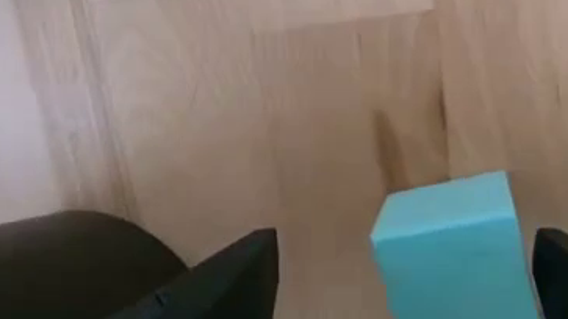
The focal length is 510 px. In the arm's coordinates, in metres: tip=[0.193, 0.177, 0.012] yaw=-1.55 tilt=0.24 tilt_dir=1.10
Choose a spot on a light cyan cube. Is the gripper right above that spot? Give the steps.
Light cyan cube: pixel (452, 260)
Spot straight below the gripper: (408, 247)
Offset right in the image: about 0.010 m
Offset up in the image: about 0.001 m
Image right, in the arm's axes = (cos(yaw), sin(yaw)) = (cos(-1.55), sin(-1.55)) = (0.021, -1.000)
Image up, in the arm's axes = (-sin(yaw), cos(yaw)) = (1.000, 0.021)
Move = offset right * image right + offset up * image up = 0.010 * (0.021, -1.000) + 0.001 * (1.000, 0.021) = (0.001, -0.010) m
Goal = tip + move = (0.193, 0.177) + (0.001, -0.010) = (0.194, 0.167) m
Length of the move = sqrt(0.001^2 + (-0.010)^2) = 0.010 m
Lined up (within 0.02 m)? 0.010 < 0.02, so yes
